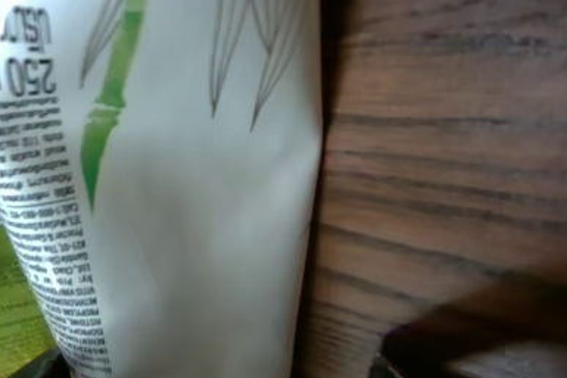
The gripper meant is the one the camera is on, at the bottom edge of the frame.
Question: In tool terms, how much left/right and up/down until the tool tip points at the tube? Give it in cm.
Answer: 1.5 cm left / 4.7 cm up

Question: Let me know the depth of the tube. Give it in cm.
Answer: 6.6 cm

